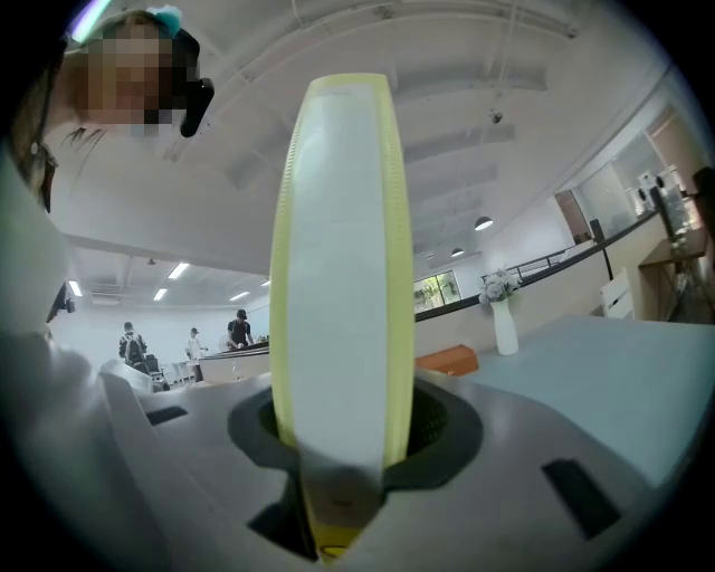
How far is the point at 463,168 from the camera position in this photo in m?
3.010

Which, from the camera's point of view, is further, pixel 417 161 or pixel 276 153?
pixel 417 161

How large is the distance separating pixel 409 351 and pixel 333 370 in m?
0.024

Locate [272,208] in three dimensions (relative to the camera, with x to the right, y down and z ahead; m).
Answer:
(-1.733, -1.478, 3.019)

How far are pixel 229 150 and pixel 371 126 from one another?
2.878 m

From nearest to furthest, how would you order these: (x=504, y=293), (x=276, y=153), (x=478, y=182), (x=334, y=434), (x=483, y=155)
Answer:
(x=334, y=434) < (x=504, y=293) < (x=276, y=153) < (x=483, y=155) < (x=478, y=182)

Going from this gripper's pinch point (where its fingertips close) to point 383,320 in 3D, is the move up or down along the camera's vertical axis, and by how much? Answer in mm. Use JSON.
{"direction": "up", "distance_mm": 42}

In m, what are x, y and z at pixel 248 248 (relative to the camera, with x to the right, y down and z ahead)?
(-1.815, -0.551, 2.479)

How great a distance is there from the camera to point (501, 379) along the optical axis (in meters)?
0.413

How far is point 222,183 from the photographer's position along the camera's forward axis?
77.52 inches

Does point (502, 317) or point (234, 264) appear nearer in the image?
point (502, 317)

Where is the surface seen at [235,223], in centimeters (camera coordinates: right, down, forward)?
(-193.5, -91.1, 223.2)

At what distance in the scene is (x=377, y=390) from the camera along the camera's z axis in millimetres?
48

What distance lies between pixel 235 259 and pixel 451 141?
4271 millimetres

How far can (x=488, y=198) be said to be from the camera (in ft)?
12.678

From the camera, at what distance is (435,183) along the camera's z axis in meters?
3.485

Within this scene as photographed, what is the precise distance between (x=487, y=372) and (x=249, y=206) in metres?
3.550

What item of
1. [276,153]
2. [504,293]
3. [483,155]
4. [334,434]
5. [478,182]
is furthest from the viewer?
[478,182]

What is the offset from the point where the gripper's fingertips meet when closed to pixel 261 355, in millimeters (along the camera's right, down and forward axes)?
(-662, 461, 918)

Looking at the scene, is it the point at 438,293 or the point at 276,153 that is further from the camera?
the point at 438,293

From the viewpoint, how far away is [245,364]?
3.533ft

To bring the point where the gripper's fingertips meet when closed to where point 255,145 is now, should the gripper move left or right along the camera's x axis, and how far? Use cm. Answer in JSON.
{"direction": "left", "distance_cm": 138.8}

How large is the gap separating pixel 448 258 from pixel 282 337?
20.002ft

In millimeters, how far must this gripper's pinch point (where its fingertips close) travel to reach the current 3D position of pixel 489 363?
754

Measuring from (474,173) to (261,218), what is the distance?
15.656ft

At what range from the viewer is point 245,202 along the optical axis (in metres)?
2.417

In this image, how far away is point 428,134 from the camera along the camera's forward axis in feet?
7.354
